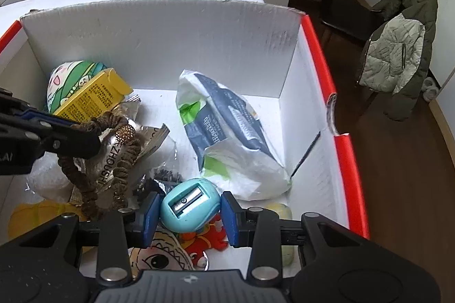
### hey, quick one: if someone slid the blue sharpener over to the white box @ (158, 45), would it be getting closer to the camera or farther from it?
farther

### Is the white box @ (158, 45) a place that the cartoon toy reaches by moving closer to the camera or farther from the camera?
farther

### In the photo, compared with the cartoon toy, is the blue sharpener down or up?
up

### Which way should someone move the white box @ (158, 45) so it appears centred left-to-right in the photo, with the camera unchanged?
right

